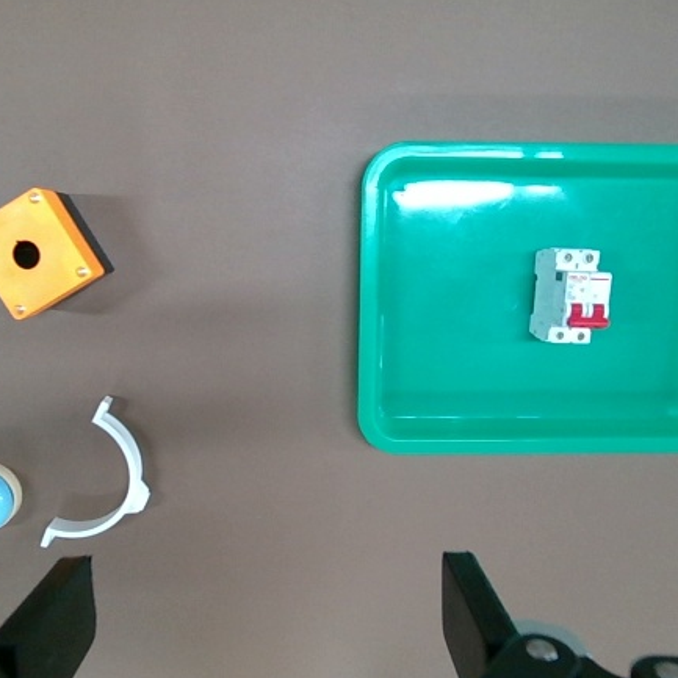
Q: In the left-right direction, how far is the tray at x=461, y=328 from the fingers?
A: 15 centimetres to the right.
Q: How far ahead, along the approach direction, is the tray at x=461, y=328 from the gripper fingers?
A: Approx. 38 centimetres.
